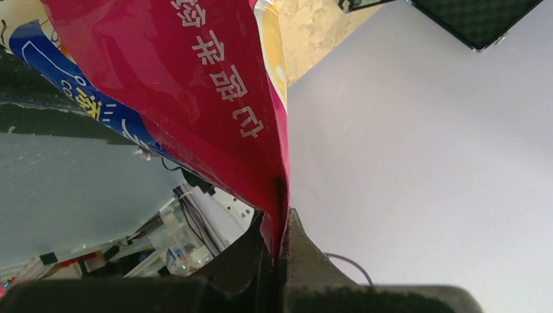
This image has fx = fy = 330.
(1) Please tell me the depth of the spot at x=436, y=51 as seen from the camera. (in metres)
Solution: 0.732 meters
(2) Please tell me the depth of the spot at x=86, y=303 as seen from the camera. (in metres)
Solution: 0.033 meters
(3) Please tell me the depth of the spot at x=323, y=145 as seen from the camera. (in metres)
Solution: 0.823 meters
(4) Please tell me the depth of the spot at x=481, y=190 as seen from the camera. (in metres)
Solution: 0.696 meters
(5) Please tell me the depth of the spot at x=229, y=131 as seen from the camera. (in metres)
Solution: 0.130 meters
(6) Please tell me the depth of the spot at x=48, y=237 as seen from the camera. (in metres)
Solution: 0.697 meters
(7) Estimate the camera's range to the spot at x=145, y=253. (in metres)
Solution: 1.335 meters
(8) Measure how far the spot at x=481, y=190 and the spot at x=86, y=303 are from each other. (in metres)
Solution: 0.820 meters
